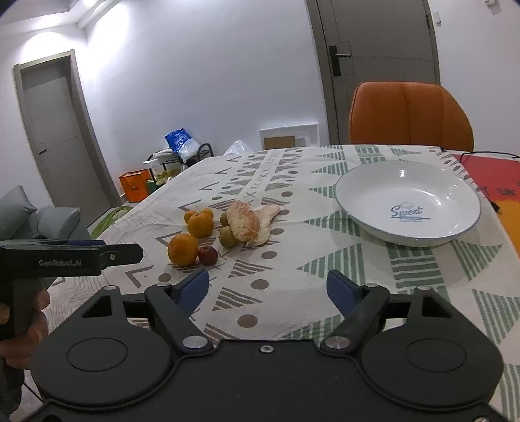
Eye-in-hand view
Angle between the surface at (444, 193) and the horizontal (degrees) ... 37
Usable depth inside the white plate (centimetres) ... 3.3
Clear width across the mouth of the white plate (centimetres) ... 19.3
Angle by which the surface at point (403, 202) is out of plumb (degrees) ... 88
